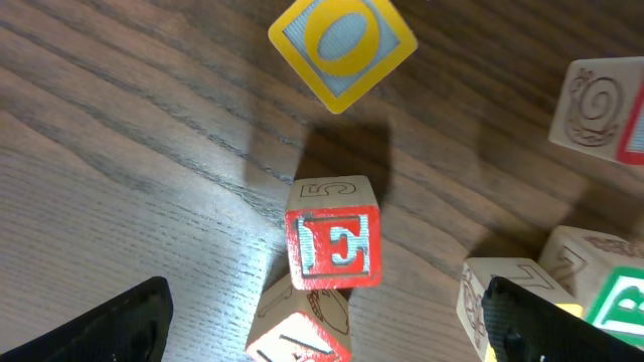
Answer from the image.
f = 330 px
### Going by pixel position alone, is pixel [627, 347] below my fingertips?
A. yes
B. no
A. yes

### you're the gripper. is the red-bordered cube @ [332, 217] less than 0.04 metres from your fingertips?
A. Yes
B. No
A. Yes

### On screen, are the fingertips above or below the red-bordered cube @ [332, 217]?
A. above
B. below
B. below

